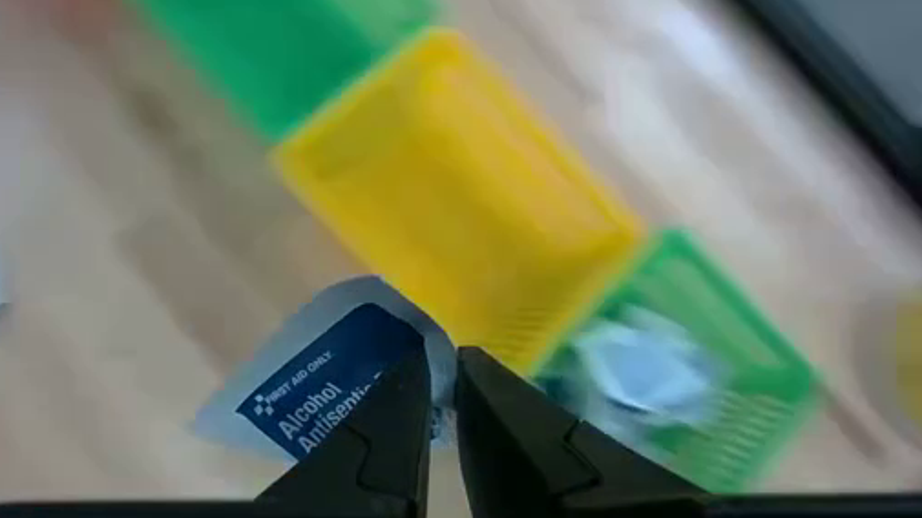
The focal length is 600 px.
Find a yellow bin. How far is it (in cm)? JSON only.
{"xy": [455, 192], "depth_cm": 34.0}
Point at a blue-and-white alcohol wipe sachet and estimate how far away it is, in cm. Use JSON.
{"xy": [293, 393], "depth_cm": 10.0}
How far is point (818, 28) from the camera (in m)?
0.397
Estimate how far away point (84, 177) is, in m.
0.313
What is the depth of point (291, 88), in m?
0.337
